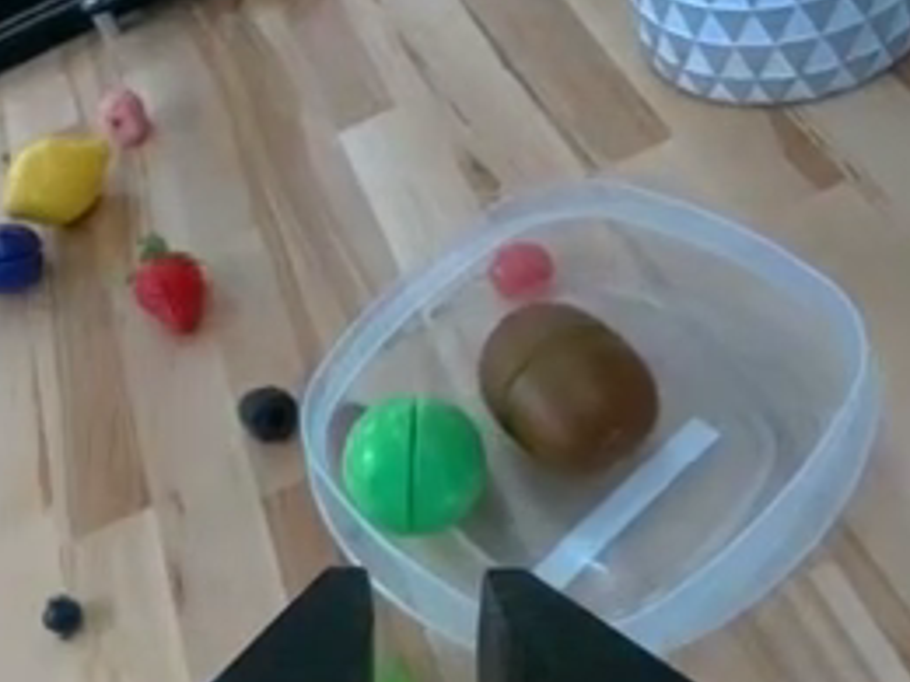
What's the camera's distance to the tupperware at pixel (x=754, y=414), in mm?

around 399 millimetres

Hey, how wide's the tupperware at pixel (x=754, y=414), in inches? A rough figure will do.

around 8 inches

